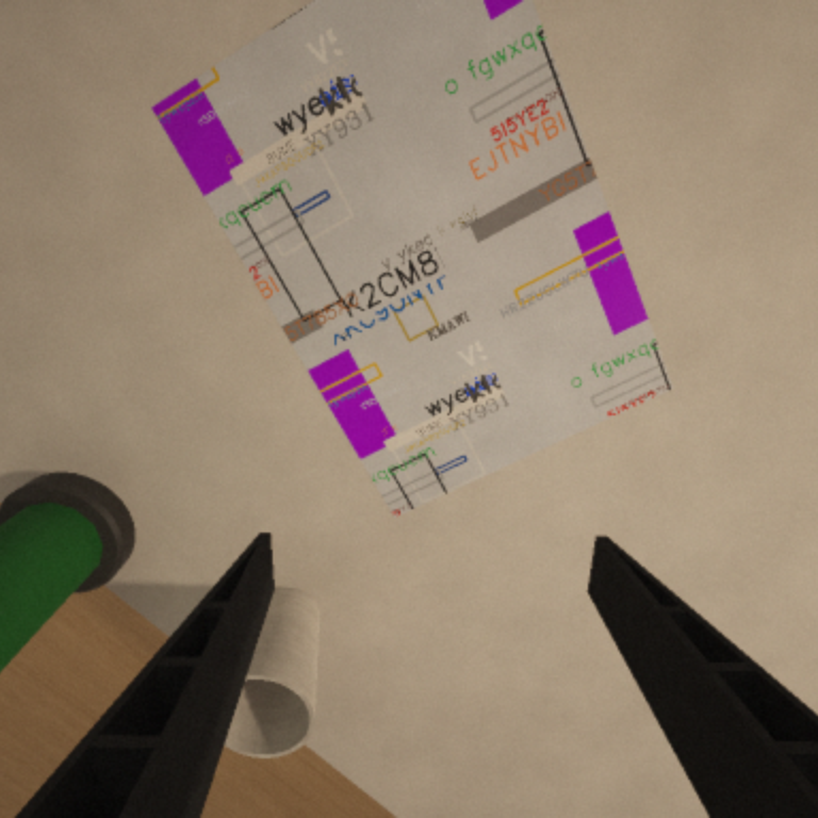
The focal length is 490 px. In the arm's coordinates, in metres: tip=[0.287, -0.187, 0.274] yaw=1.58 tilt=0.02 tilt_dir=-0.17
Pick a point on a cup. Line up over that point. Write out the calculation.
Cup: pixel (288, 663)
Going straight down, the gripper lands at: (406, 357)
Gap right in the picture ≈ -0.073 m
Gap up in the picture ≈ -0.177 m
Picture right, in the arm's axes = (cos(yaw), sin(yaw)) = (cos(1.58), sin(1.58)) = (-0.009, 1.000)
Picture up, in the arm's axes = (-sin(yaw), cos(yaw)) = (-1.000, -0.009)
Move = gap right · picture right + gap up · picture up = -0.073 · (-0.009, 1.000) + (-0.177) · (-1.000, -0.009) = (0.178, -0.071) m
Goal = tip + move = (0.287, -0.187) + (0.178, -0.071) = (0.465, -0.258) m
Length of the move = √(0.178² + (-0.071)²) = 0.192 m
Lined up already (within 0.02 m)? 0.192 ≥ 0.02, so no
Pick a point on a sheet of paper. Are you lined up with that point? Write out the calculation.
Sheet of paper: pixel (422, 231)
Going straight down, the gripper lands at: (406, 357)
Gap right in the picture ≈ 0.009 m
Gap up in the picture ≈ 0.078 m
Picture right, in the arm's axes = (cos(yaw), sin(yaw)) = (cos(1.58), sin(1.58)) = (-0.009, 1.000)
Picture up, in the arm's axes = (-sin(yaw), cos(yaw)) = (-1.000, -0.009)
Move = gap right · picture right + gap up · picture up = 0.009 · (-0.009, 1.000) + 0.078 · (-1.000, -0.009) = (-0.078, 0.008) m
Goal = tip + move = (0.287, -0.187) + (-0.078, 0.008) = (0.209, -0.179) m
Length of the move = √((-0.078)² + 0.008²) = 0.078 m
Lined up (within 0.02 m)? 0.078 ≥ 0.02, so no
